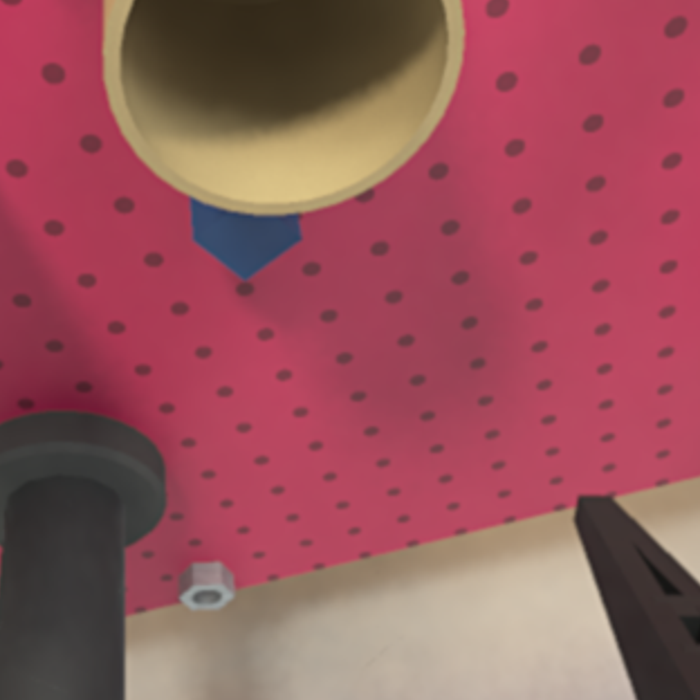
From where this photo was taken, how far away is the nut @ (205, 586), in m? About 0.484 m.
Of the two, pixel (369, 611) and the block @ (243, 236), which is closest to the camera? Looks like the block @ (243, 236).
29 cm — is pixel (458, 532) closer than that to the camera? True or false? false
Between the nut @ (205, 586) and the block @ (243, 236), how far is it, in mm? Roughly 242 mm.
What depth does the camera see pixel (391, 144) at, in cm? About 21.2 cm.
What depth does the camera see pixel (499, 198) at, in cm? Roughly 34.6 cm.
